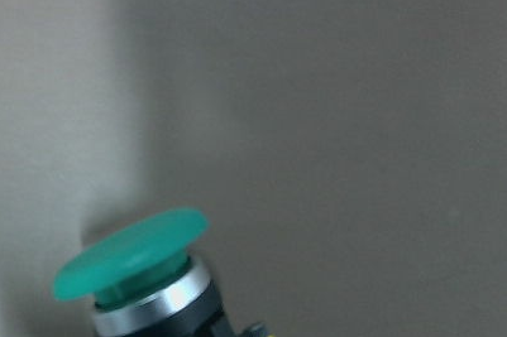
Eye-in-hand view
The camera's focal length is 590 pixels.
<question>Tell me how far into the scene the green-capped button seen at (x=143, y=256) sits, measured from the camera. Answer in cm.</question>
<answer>approx. 12.7cm</answer>
